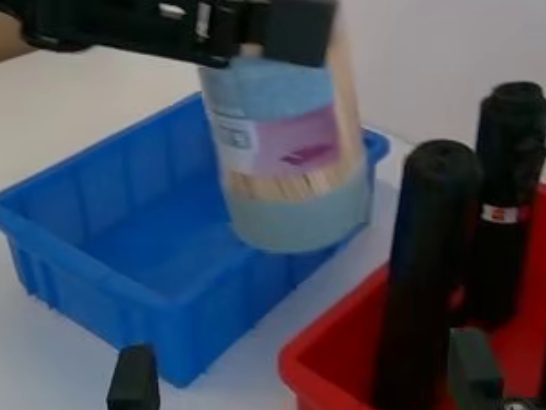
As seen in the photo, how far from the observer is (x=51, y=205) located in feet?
1.663

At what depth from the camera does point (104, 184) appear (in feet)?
1.783

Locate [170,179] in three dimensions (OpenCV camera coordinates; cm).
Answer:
(-8.5, -2.2, 60.0)

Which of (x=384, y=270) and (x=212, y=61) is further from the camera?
(x=384, y=270)

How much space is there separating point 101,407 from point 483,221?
0.246 m

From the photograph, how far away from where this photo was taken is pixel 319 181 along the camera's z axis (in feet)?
0.721

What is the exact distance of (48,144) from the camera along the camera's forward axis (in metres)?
0.663

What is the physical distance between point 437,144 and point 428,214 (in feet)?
0.119

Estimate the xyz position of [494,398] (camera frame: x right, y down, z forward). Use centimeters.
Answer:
(4.5, 3.9, 14.9)

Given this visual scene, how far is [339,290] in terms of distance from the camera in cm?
50.6

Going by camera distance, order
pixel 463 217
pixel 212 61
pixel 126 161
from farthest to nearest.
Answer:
pixel 126 161 > pixel 463 217 > pixel 212 61

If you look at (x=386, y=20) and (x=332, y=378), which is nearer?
(x=332, y=378)

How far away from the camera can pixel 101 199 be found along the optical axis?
21.43 inches

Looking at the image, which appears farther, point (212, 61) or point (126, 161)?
point (126, 161)

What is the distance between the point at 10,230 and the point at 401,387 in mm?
253

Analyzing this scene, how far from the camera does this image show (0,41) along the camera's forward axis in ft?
2.779

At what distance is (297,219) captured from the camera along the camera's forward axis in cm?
22.5

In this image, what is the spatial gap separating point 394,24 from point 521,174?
0.268 metres

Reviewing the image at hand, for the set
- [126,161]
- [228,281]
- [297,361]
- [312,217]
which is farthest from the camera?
[126,161]

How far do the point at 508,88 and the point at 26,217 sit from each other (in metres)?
0.323

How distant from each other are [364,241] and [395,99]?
173 millimetres

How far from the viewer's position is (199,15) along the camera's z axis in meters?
0.172

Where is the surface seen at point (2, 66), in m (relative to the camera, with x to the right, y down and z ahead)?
(-0.308, -0.158, 0.809)
